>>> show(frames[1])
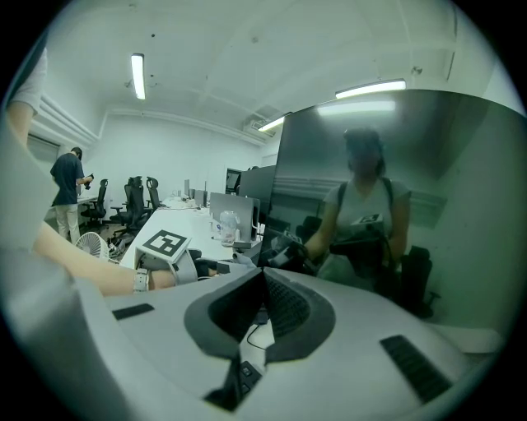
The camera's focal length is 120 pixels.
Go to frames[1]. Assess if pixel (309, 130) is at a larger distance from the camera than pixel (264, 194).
No.
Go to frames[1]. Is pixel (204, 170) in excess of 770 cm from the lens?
No.
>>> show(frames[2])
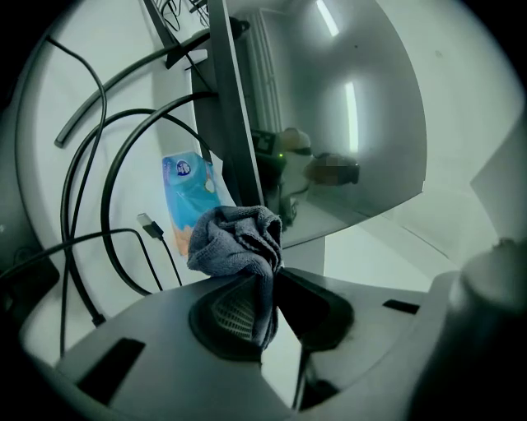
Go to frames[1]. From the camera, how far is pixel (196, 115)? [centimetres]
Around 268.9 cm.
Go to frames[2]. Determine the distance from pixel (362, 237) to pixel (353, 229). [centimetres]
Around 28.0 cm.
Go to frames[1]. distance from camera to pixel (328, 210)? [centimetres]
Around 16.5 cm.
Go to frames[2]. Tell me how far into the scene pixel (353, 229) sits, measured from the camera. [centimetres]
Around 191.6 cm.
